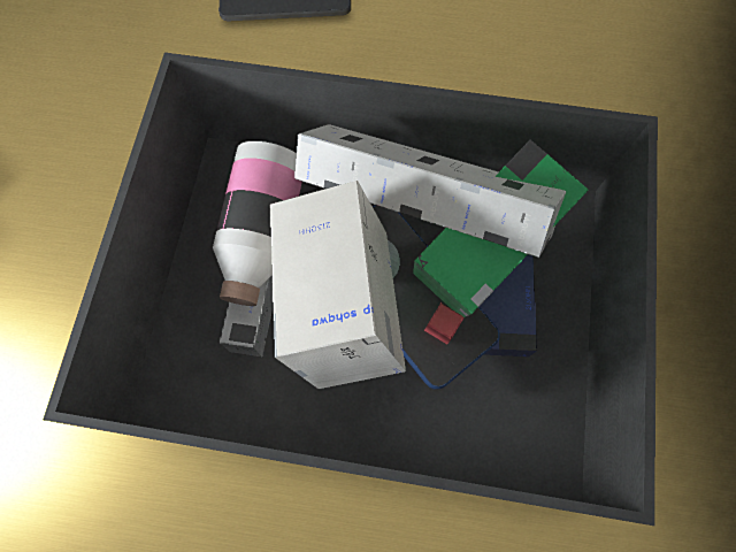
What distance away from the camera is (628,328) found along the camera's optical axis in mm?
439

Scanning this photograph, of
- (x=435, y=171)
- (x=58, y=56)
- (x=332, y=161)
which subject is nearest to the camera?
(x=435, y=171)

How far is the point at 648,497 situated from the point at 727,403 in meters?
0.192

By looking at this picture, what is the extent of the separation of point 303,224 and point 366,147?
0.086 m

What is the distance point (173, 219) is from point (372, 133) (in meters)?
0.198

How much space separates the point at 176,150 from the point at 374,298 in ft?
0.875

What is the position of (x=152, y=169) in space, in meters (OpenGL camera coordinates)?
(-0.176, 0.087, -0.482)

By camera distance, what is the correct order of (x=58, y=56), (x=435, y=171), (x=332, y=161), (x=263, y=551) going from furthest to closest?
(x=58, y=56), (x=263, y=551), (x=332, y=161), (x=435, y=171)

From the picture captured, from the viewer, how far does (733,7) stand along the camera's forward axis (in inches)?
25.38

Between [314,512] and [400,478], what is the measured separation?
0.457 feet

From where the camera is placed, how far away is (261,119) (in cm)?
54.6

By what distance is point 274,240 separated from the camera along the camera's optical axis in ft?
1.307

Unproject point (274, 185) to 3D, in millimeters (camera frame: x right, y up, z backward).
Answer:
(-75, 72, -471)

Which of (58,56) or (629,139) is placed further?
(58,56)

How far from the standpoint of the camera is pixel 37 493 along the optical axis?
1.609 ft

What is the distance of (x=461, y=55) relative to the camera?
62.8 cm

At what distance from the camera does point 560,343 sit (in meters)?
0.524

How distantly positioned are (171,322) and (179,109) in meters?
0.189

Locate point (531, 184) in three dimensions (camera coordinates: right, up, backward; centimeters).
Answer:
(11.7, 6.5, -42.0)

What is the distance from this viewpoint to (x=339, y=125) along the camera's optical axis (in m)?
0.536

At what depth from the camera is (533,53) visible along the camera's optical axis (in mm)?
628

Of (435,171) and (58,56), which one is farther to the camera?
(58,56)

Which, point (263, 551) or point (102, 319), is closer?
point (102, 319)
